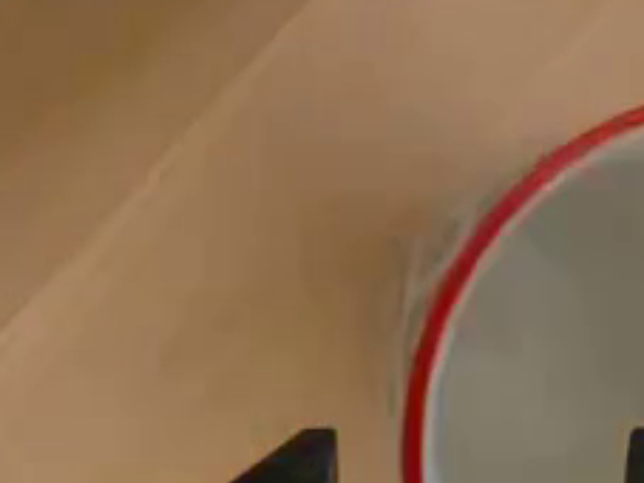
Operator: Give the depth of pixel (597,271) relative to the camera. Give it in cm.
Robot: Roughly 20.3 centimeters
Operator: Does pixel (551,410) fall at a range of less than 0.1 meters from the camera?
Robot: No
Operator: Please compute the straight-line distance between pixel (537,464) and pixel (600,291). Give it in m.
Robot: Roughly 0.043 meters
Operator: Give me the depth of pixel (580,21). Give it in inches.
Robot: Roughly 8.4 inches
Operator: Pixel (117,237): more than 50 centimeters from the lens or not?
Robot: No
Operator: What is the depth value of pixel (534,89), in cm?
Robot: Roughly 21.2 centimeters
